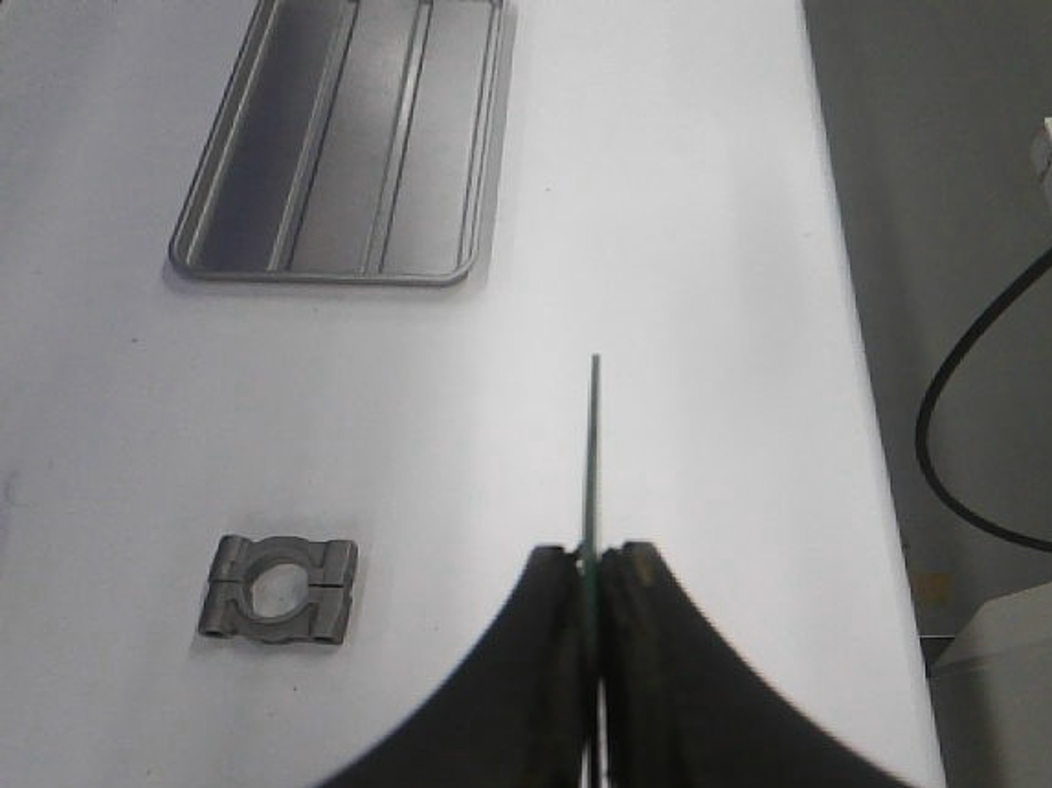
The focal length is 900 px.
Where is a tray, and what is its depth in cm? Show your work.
Location: (340, 173)
Endpoints: (209, 136), (488, 144)
Span in pixels = √((488 − 209)² + (144 − 136)²) = 279 px
True span ≈ 14.5 cm
Depth = focal length × true span ÷ span in pixels = 900 × 14.5 ÷ 279 = 46.8 cm
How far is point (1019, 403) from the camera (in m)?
1.165
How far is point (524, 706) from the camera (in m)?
0.078
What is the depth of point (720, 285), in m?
0.435
